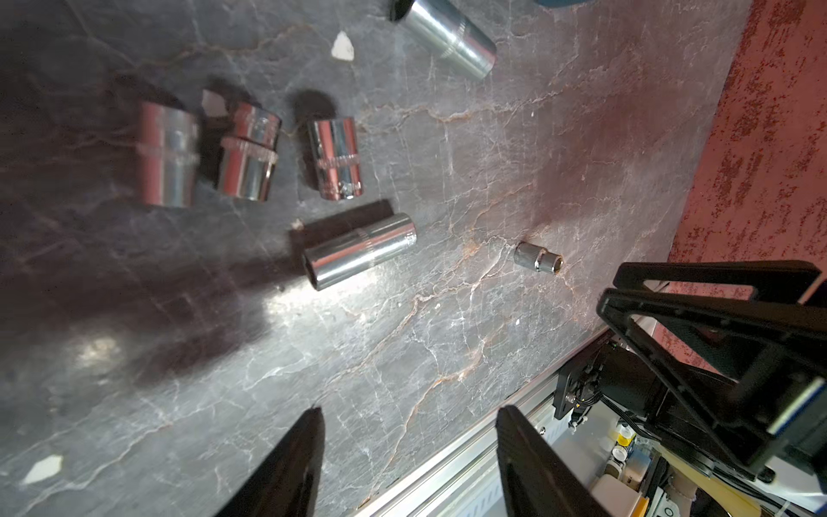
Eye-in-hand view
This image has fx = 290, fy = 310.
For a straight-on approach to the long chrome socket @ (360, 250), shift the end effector 2.0 cm left and 3.8 cm up.
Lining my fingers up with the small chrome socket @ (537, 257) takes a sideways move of 8.9 cm right.
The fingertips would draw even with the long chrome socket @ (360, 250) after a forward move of 4.2 cm.
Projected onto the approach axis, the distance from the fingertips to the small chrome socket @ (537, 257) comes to 11.7 cm.
